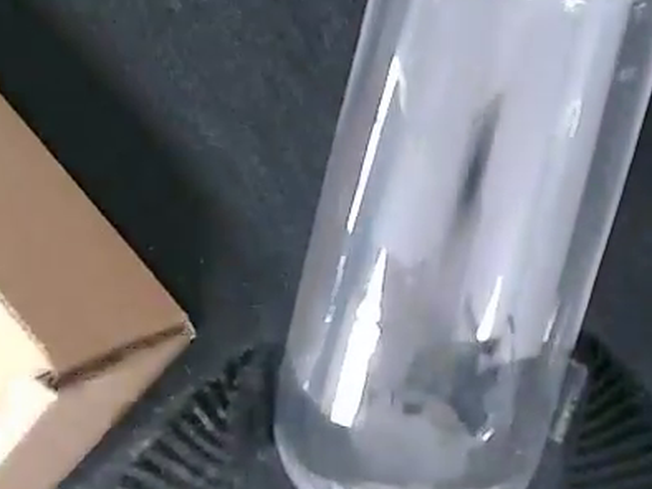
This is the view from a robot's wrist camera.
From the camera, how far is the surface at [96, 56] in inches? Number only. 8.3
What distance is the surface at [263, 128] from the camera at in inches? Number only. 7.5
whether the surface at [417, 395] is farther from the viewer than the surface at [310, 131] No
How far would I have to move to get from the surface at [417, 395] to the surface at [96, 56] in a straight line in inches? Number only. 5.7
